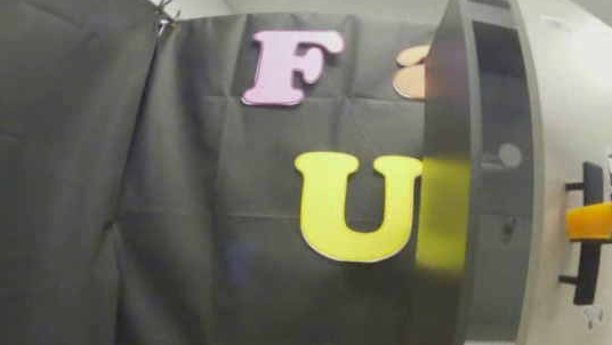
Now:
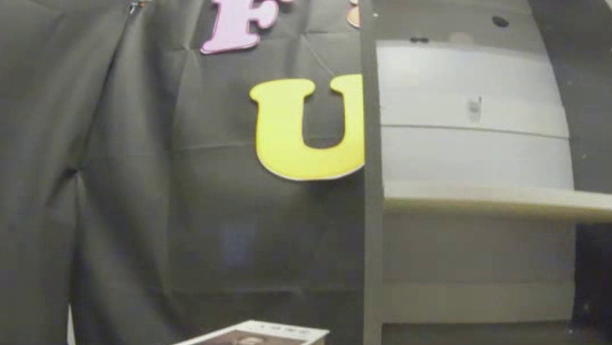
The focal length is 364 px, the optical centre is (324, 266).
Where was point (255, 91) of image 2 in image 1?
[300, 161]
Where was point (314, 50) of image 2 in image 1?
[358, 118]
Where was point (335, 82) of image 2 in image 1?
[378, 162]
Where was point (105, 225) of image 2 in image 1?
[147, 281]
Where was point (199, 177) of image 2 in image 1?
[243, 244]
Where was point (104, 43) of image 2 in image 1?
[134, 72]
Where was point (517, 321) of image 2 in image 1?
out of view
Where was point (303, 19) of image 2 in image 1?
[348, 77]
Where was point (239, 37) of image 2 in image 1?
[283, 90]
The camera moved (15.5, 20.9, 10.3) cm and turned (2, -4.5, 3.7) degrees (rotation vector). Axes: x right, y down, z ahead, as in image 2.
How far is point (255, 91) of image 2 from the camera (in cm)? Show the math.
Same point in image 1: (300, 161)
Lens distortion: too large to triangulate
Estimated depth ~ 76.7 cm
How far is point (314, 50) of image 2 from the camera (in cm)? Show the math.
Same point in image 1: (358, 118)
Lens distortion: too large to triangulate
Estimated depth ~ 76.6 cm
